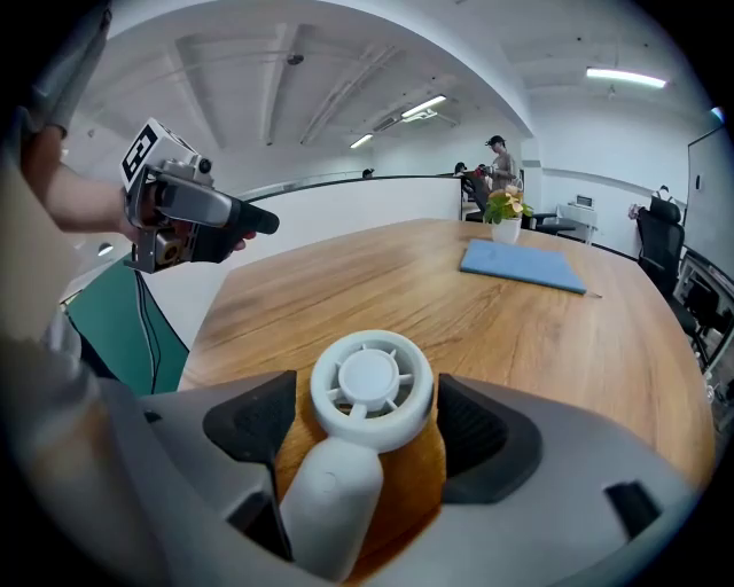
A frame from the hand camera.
Q: When you look at this picture and think about how far things are from the camera, which would you say is nearer, the potted plant at 505,211 or pixel 248,350?
A: Pixel 248,350
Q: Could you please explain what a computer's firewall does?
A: A firewall monitors network traffic and blocks connections that aren't allowed by its rules.
Q: Judging by depth only, is pixel 455,196 nearer to the viewer than pixel 218,310? Return a boolean.
A: False
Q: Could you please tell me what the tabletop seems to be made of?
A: Wood or wood-look laminate
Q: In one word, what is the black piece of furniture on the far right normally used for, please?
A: Sitting
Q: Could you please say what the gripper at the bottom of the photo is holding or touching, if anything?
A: A white handheld fan-like object
